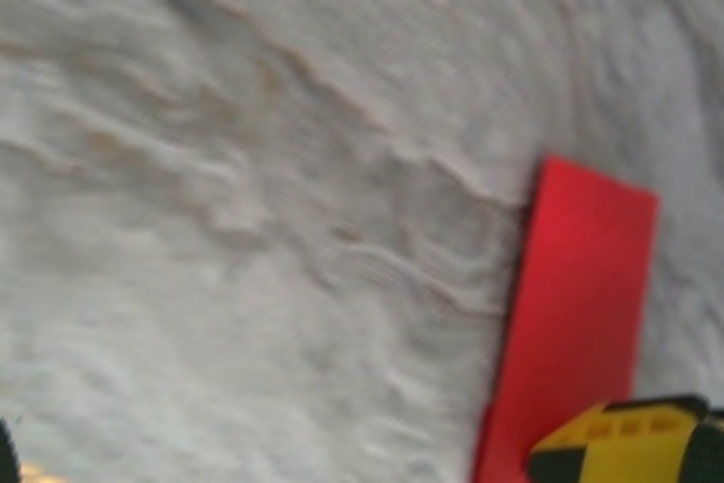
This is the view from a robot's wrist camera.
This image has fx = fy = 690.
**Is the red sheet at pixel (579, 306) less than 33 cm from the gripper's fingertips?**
yes

